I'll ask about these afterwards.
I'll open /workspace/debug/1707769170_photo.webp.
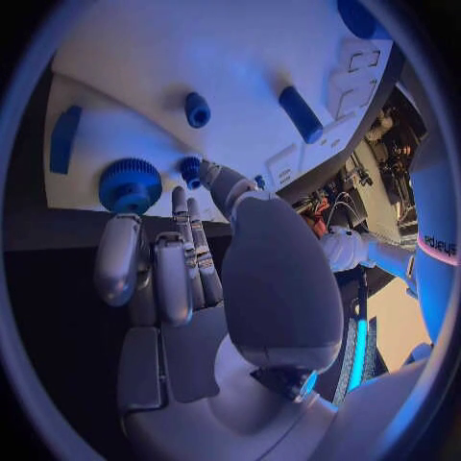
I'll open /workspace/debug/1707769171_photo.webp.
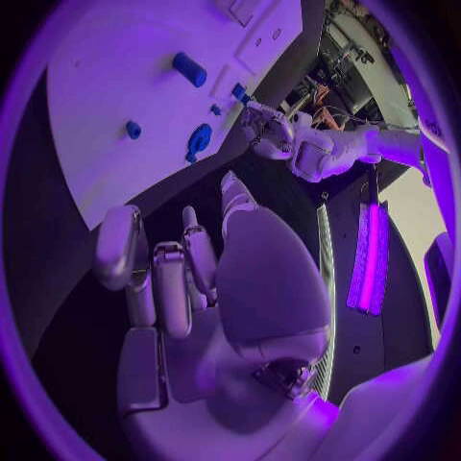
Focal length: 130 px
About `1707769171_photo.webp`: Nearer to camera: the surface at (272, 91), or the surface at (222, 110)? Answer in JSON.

{"answer": "surface at (222, 110)"}

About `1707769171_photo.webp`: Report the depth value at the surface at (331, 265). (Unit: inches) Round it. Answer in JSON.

{"answer_in": 57}

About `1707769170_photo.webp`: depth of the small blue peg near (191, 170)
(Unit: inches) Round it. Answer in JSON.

{"answer_in": 4}

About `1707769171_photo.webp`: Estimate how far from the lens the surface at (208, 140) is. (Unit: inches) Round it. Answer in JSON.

{"answer_in": 10}

